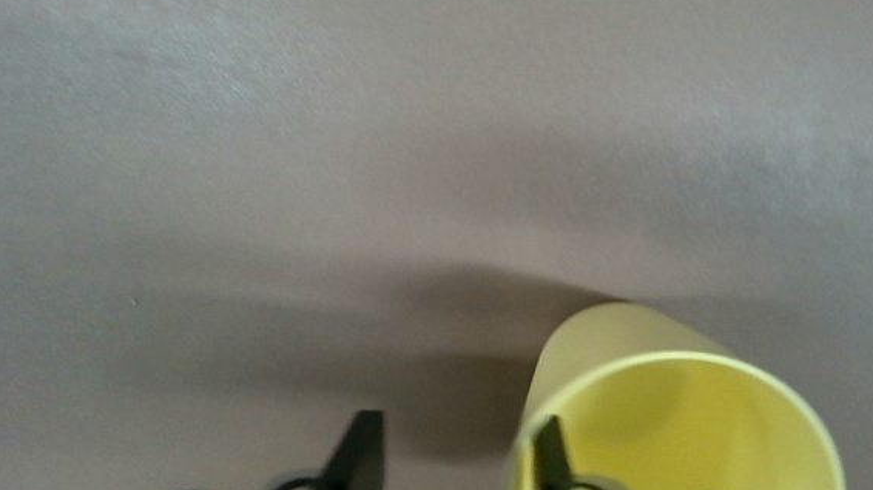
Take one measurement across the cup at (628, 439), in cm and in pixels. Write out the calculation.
Real span ≈ 7.8 cm
Opposite edges: (515, 436), (834, 447)
Apparent span = √((834 - 515)² + (447 - 436)²) = 319 px
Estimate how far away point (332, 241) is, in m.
0.20
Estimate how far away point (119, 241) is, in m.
0.19
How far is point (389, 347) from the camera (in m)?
0.20
